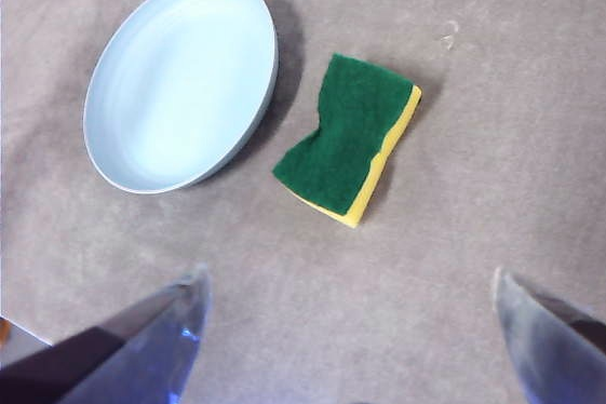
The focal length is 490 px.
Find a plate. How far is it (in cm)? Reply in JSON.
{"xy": [182, 80], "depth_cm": 43.6}
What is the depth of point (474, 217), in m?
0.302
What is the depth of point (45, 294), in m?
0.437
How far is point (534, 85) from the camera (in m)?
0.309
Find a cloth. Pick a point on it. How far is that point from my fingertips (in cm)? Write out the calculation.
Where the fingertips would meet: pixel (353, 281), depth ~ 13.4 cm
Cloth: pixel (348, 138), depth ~ 31.5 cm
Forward = object depth - fingertip depth = 31.5 - 13.4 = 18.1 cm
Right of the fingertips ~ -0.4 cm
Down from the fingertips ~ -5.8 cm
Total distance = sqrt(forward**2 + right**2 + down**2) = sqrt(18.1**2 + (-0.4)**2 + (-5.8)**2) = 19.0 cm
